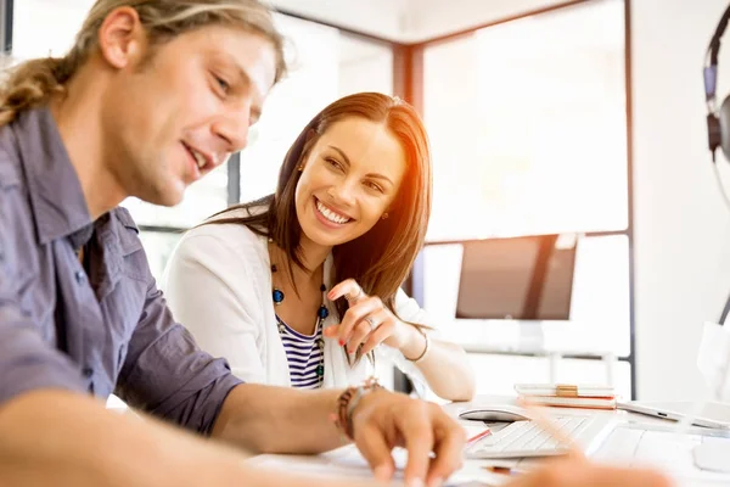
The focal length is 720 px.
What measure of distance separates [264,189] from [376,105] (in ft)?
7.53

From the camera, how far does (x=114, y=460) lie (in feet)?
1.10

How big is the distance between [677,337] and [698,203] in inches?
23.1

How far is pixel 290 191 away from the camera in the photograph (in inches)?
65.9

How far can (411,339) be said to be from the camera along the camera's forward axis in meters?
1.56

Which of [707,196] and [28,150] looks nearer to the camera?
[28,150]

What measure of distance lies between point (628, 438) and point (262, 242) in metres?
0.86

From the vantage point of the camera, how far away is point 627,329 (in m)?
3.35

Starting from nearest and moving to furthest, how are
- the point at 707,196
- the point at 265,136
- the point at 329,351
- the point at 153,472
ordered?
the point at 153,472 → the point at 329,351 → the point at 707,196 → the point at 265,136

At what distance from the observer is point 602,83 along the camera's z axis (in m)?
3.62

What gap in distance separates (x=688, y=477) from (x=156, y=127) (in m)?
0.69

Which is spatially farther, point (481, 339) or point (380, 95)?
point (481, 339)

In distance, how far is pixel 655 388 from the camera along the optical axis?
3191 millimetres

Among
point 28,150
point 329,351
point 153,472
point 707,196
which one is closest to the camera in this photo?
point 153,472

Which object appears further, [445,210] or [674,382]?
[445,210]

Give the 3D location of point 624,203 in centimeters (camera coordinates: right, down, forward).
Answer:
(123, -19, 341)

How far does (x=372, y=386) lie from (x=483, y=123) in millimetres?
3247

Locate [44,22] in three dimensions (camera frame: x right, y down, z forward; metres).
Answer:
(-1.45, -1.00, 3.28)

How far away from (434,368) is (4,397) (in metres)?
1.23

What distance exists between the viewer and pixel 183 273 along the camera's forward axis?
1427 millimetres

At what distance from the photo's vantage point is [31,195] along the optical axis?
2.41 feet

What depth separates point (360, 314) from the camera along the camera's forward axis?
1242mm

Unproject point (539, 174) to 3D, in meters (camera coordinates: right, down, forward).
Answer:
(0.90, -0.35, 3.71)
